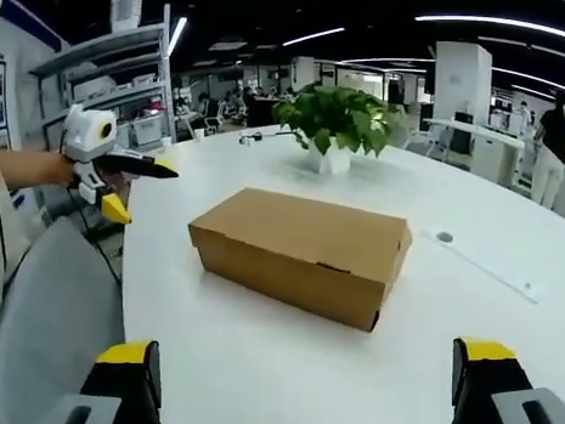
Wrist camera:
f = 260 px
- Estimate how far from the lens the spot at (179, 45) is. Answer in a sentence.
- The spot at (179, 45) sits 5021mm from the camera.
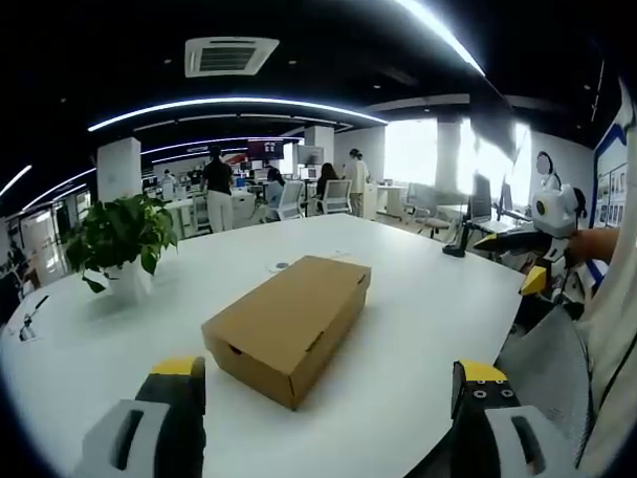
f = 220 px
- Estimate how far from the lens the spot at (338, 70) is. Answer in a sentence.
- The spot at (338, 70) sits 2988mm from the camera.
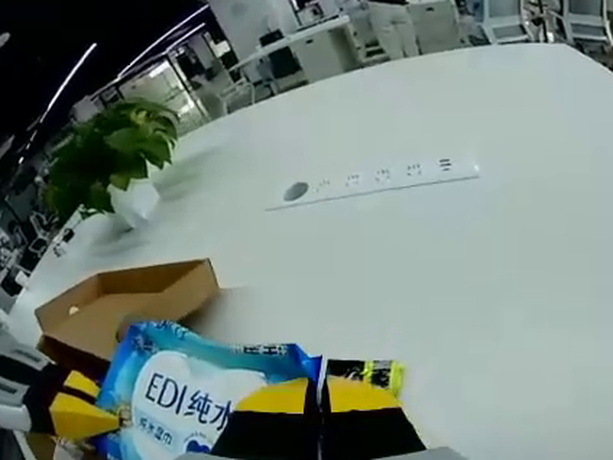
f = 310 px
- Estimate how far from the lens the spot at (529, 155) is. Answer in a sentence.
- The spot at (529, 155) sits 295mm from the camera.
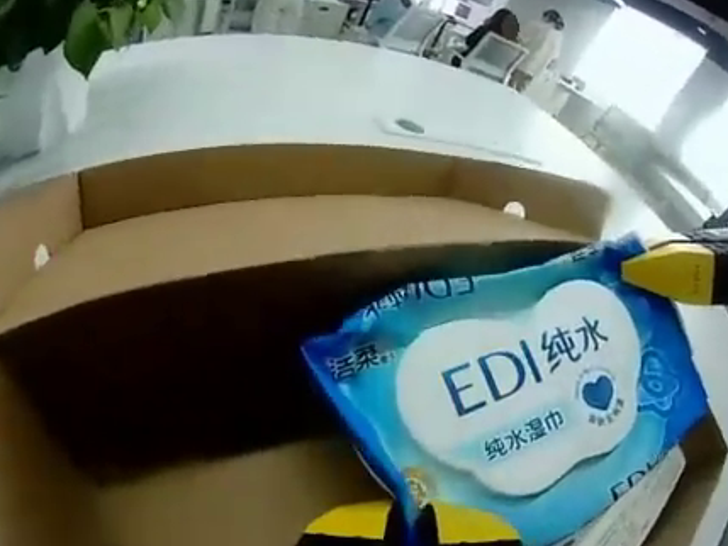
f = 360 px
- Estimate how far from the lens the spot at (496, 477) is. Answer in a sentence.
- The spot at (496, 477) sits 103mm from the camera.
